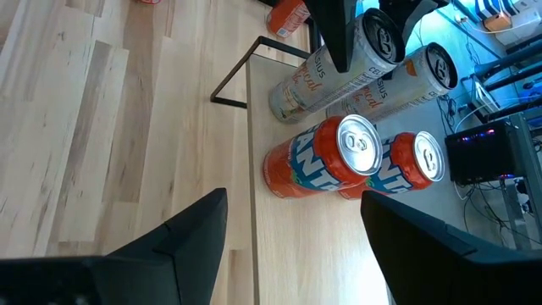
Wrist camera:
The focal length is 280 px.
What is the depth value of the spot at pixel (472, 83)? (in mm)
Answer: 3166 mm
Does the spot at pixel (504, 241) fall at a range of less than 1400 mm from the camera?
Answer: no
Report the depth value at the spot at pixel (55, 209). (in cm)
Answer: 32.3 cm
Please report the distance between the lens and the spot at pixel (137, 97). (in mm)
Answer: 408 mm
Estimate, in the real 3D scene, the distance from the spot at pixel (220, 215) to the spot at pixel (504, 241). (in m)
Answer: 3.389 m
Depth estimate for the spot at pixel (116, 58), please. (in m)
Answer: 0.406 m
